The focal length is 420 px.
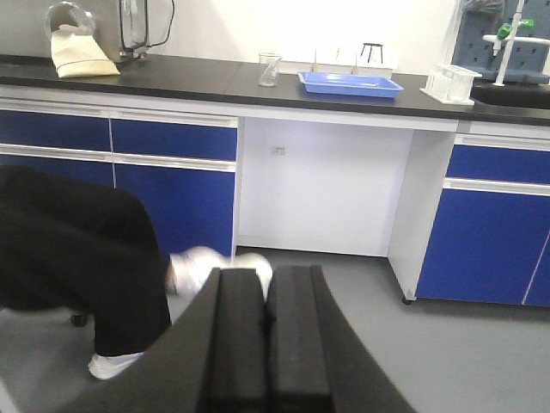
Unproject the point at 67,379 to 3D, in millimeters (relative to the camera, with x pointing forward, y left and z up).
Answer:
(1175, 546, -527)

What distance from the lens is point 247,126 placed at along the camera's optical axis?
1.667 m

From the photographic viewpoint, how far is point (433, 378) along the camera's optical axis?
1.300 meters

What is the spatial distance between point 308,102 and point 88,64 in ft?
2.251

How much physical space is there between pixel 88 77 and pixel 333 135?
2.942 ft

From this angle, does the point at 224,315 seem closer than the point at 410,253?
Yes

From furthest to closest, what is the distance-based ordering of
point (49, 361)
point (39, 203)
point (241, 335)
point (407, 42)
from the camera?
point (407, 42) → point (49, 361) → point (39, 203) → point (241, 335)

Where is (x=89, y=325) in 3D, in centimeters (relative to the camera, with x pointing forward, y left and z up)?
(136.1, 56.1, -44.1)

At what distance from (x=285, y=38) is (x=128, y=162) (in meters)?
0.944

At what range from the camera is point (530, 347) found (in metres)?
1.442

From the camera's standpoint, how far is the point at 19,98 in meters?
1.284

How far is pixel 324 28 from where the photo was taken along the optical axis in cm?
186.2

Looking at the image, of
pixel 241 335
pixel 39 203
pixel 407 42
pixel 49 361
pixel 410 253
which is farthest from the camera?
pixel 407 42

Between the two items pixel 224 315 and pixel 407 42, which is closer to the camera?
pixel 224 315

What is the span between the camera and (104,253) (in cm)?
85.5

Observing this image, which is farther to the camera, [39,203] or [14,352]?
[14,352]

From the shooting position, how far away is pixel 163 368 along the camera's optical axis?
7.1 centimetres

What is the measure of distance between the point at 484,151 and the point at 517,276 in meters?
0.500

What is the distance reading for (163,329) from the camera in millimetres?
1006

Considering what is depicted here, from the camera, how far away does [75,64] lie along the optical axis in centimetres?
129.2

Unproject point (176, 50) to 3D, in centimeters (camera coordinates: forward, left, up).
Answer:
(192.2, 40.3, 62.3)

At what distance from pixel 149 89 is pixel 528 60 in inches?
64.01

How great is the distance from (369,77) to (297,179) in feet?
1.586
